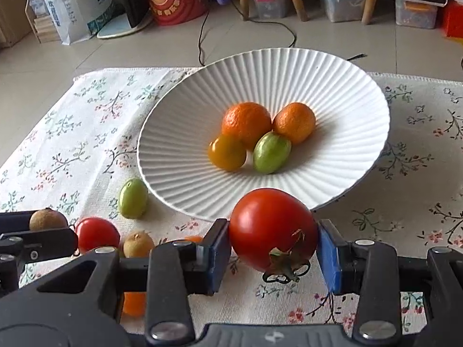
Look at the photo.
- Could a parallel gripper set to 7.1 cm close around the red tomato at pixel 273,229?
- Yes.
